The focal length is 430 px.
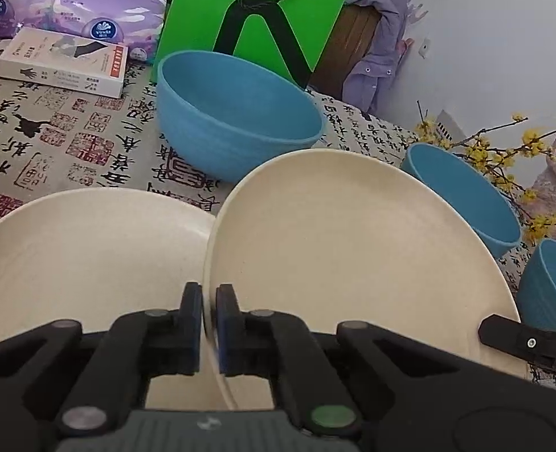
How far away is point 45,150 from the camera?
0.944 ft

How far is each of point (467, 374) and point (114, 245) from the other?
0.225 metres

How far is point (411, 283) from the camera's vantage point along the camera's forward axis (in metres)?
0.242

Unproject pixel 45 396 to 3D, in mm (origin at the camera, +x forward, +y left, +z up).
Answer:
(65, 41, -32)

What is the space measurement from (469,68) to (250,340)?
1649mm

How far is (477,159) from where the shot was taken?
19.95 inches

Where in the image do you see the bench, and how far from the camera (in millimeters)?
[56, 146], 297 millimeters

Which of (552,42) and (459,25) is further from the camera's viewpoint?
(459,25)

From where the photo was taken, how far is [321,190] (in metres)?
0.234

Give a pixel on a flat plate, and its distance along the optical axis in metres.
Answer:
(79, 259), 0.233 metres

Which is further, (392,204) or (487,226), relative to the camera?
(487,226)

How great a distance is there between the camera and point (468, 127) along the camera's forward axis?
1.397m

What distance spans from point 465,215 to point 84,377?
0.453 metres

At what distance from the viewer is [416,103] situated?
1.754m

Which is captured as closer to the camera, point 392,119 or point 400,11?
point 400,11

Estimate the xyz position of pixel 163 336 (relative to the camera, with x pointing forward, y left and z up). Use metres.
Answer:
(0.097, 0.027, -0.027)

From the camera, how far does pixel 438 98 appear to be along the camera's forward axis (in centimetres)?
160.4

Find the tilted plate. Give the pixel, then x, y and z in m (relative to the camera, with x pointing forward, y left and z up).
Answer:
(358,259), at (0.237, -0.045, -0.019)

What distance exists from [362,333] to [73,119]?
0.327m

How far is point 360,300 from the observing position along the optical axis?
0.227 m
